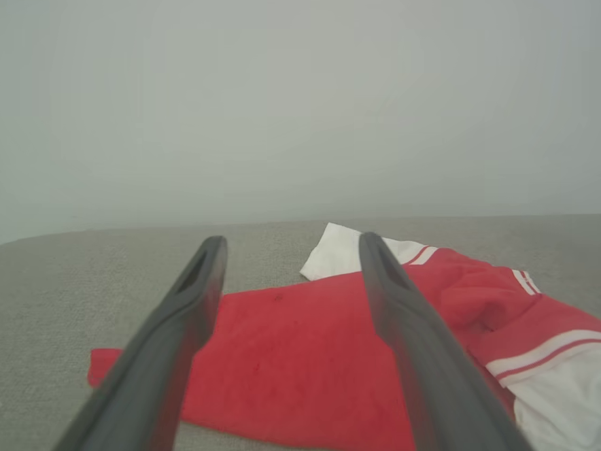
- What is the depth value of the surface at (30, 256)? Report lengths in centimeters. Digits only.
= 40.1
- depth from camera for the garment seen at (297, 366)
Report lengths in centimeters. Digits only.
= 23.8
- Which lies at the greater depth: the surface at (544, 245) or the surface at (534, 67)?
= surface at (534, 67)
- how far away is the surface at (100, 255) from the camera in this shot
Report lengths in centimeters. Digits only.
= 39.8
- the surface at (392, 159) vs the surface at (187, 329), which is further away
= surface at (392, 159)
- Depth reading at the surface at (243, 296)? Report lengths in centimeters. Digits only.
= 30.0
